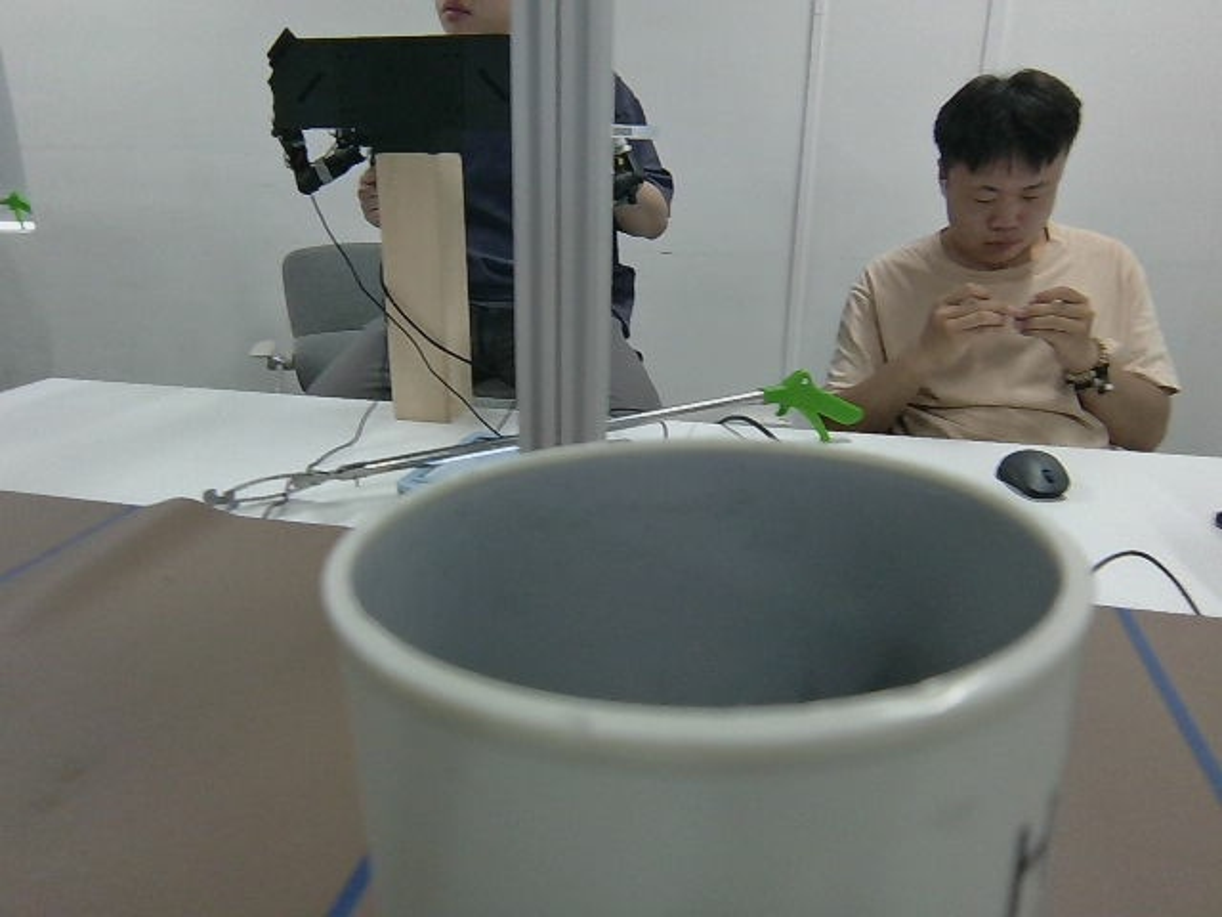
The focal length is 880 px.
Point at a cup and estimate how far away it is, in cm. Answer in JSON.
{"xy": [860, 765], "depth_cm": 6.7}
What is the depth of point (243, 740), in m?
0.48
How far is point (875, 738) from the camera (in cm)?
6.6
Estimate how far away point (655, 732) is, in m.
0.07
